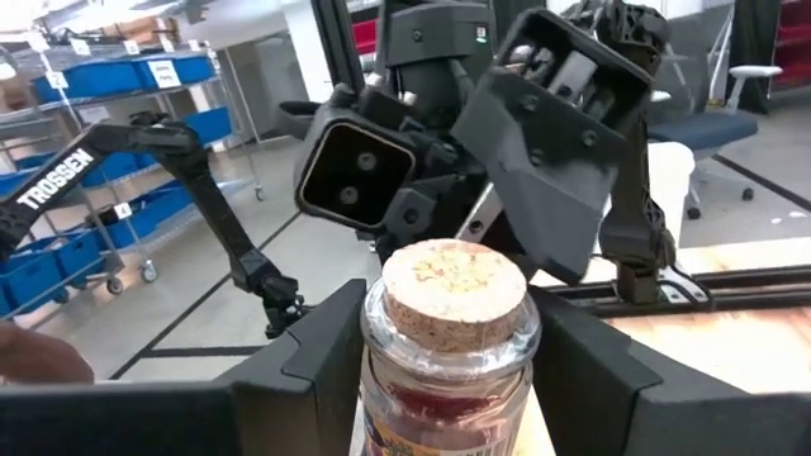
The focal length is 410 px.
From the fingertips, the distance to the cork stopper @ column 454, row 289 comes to 3.0 cm.
